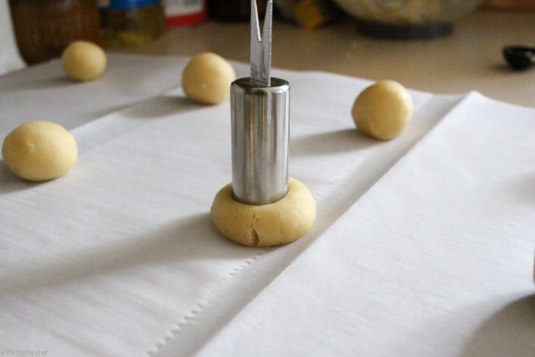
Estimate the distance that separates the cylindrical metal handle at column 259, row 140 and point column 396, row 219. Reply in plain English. ~6.9 cm
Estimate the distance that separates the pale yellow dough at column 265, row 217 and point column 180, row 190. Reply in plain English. ~6.2 cm
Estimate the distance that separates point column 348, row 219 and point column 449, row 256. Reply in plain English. ~4.4 cm
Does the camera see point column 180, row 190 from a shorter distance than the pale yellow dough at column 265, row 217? No.
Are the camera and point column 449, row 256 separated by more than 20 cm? Yes.
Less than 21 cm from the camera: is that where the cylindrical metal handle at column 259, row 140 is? No.
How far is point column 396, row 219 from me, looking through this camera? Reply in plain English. About 32.1 cm from the camera.
